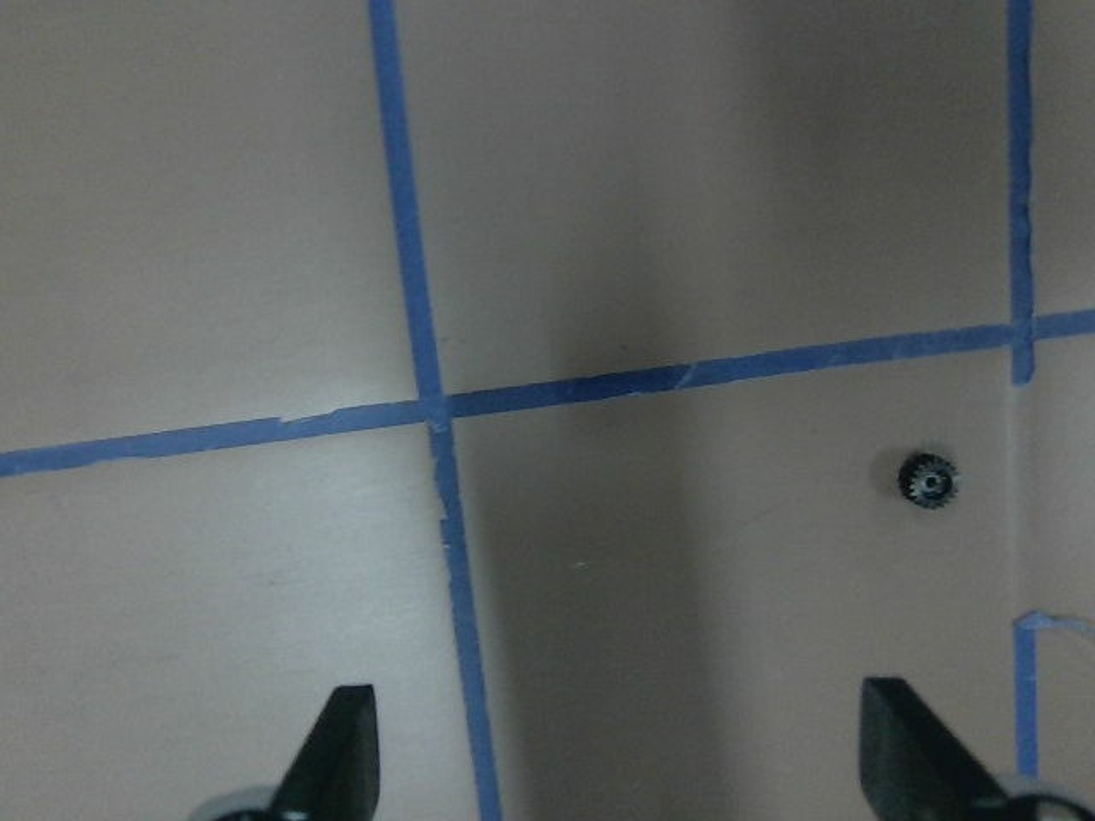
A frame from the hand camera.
Does the small black bearing gear @ (929, 478) fit in 6 centimetres of space side to side? Answer yes or no. -> Yes.
